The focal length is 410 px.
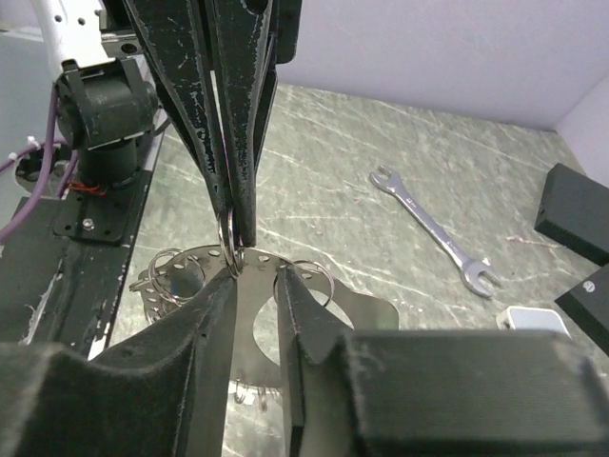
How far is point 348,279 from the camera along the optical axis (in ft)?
1.568

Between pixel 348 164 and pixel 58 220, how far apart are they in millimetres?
383

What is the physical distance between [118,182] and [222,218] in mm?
370

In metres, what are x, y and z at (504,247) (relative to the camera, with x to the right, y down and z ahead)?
(0.270, 0.025, 0.578)

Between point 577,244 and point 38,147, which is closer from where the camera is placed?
point 38,147

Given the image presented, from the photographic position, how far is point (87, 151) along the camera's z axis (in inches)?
16.28

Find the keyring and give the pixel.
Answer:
(358, 309)

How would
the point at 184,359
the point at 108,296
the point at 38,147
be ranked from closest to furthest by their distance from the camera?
the point at 184,359, the point at 108,296, the point at 38,147

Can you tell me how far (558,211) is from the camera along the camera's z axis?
0.617 metres

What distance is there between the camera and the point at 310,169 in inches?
22.66

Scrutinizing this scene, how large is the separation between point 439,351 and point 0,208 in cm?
50.4

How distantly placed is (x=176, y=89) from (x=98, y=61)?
301 mm

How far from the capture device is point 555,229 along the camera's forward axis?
23.73 inches

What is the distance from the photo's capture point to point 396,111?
719mm

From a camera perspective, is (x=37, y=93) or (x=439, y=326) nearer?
(x=439, y=326)

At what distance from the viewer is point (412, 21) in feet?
2.130

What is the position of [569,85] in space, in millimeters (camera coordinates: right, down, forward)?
(472, -256, 767)

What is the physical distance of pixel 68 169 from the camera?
0.443m
